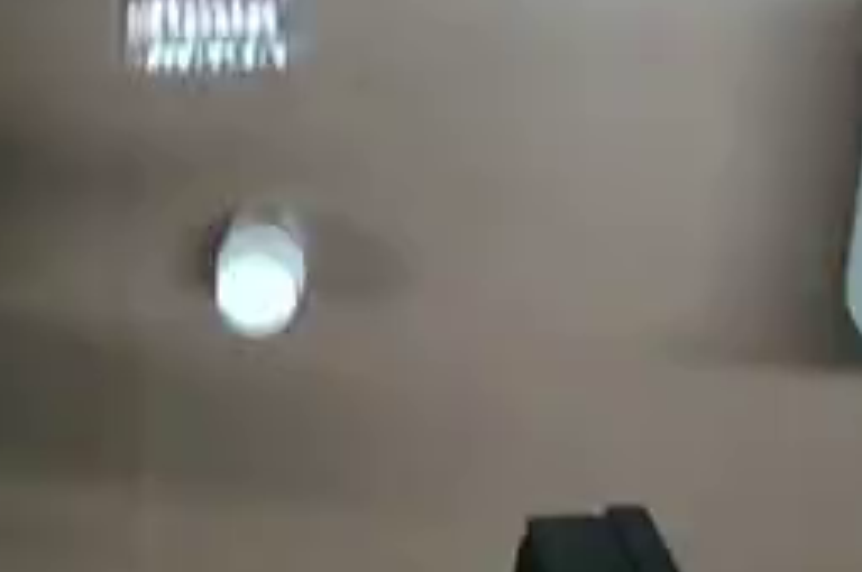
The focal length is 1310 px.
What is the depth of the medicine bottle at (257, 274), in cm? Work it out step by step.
Real size: about 3.3 cm
Edges: (213, 274), (304, 274)
Apparent size = 304 - 213 = 91 px
Distance = focal length * real size / apparent size = 1310 * 3.3 / 91 = 47.5 cm
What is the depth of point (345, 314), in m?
0.53
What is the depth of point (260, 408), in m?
0.54
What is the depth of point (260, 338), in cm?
53.4
